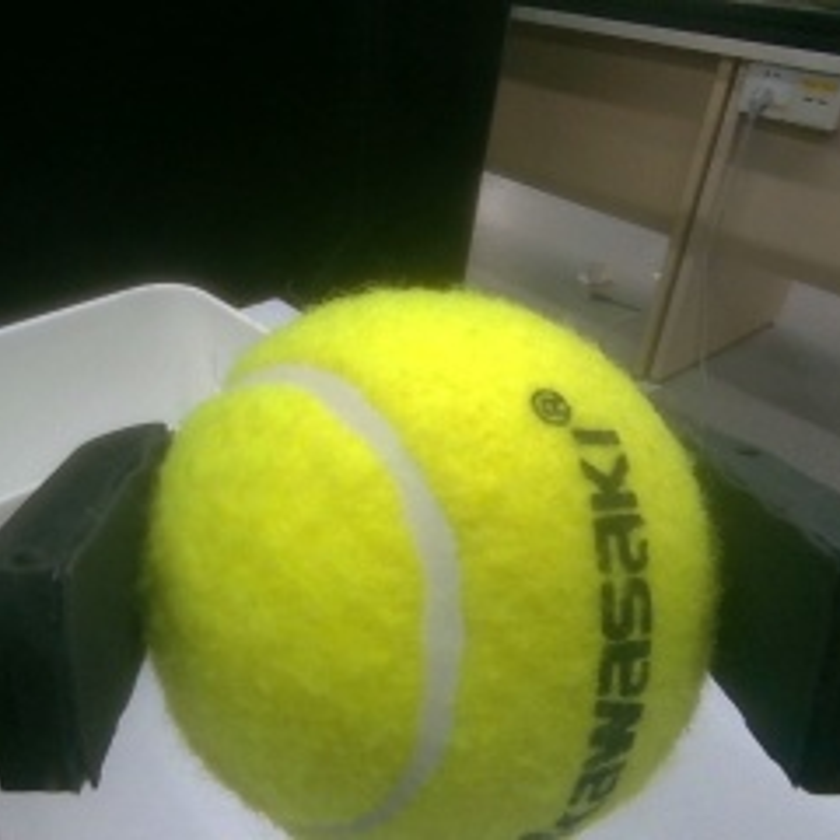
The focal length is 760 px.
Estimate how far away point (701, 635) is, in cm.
6.9
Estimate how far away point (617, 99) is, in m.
1.591
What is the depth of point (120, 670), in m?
0.074
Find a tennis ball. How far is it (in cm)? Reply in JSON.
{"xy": [432, 568], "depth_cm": 5.7}
